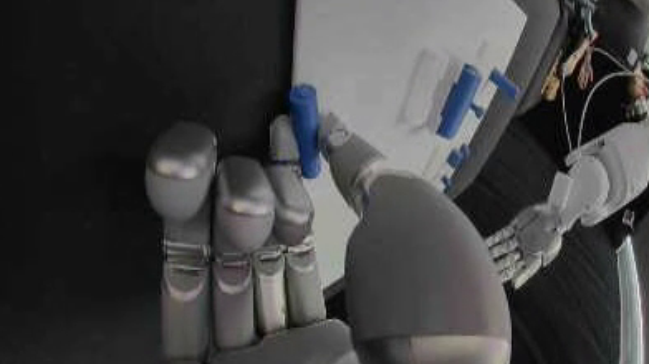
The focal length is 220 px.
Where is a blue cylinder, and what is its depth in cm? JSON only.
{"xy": [462, 91], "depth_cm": 17.6}
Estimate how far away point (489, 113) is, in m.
0.392
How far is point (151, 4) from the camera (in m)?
0.060
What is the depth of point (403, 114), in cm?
19.7
